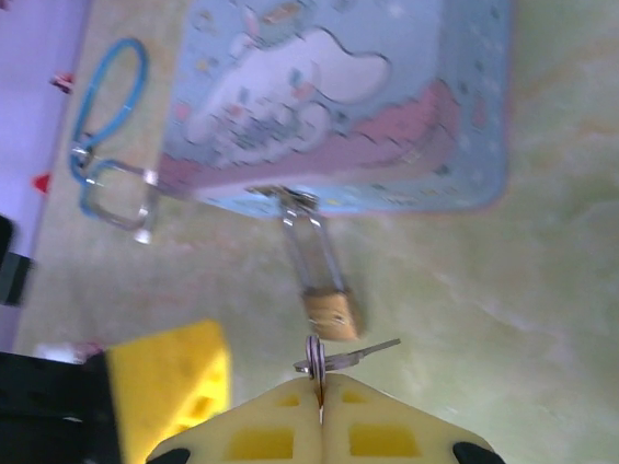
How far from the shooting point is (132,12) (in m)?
0.543

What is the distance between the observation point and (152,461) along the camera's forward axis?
6.1 centimetres

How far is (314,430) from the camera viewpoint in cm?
6.8

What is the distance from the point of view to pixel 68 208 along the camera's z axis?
55.4 centimetres

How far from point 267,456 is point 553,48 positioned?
20.0cm

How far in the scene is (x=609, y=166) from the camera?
163 millimetres

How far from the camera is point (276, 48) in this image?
7.68 inches

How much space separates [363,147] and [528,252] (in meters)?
0.086

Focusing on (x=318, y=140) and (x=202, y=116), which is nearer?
(x=318, y=140)

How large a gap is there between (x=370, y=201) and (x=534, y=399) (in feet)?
0.346

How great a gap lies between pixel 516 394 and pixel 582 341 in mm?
33

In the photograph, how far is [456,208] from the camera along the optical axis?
0.633 feet

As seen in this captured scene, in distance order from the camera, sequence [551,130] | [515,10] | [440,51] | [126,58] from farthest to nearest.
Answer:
1. [126,58]
2. [515,10]
3. [551,130]
4. [440,51]

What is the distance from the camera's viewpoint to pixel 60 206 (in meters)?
0.576

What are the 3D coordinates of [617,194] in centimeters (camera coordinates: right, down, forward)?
(11.7, -1.4, 15.9)

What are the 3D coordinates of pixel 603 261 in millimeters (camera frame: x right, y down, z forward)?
(110, 11, 158)

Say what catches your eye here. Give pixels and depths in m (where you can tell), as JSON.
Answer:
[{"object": "key", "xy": [357, 356]}, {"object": "padlock", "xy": [332, 311], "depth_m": 0.214}, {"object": "tin", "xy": [343, 90], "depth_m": 0.162}]

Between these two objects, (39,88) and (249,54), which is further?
(39,88)
